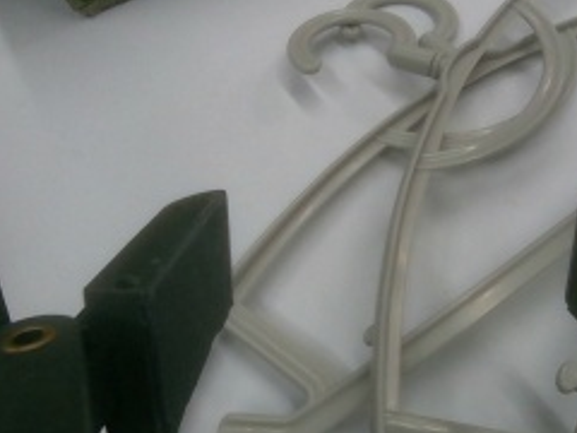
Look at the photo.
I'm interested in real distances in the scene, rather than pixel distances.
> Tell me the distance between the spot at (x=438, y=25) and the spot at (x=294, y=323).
17.9 cm
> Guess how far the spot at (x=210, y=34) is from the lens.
30.3 cm
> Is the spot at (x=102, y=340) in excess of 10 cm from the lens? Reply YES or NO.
NO
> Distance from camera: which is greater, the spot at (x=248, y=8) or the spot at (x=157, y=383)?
the spot at (x=248, y=8)
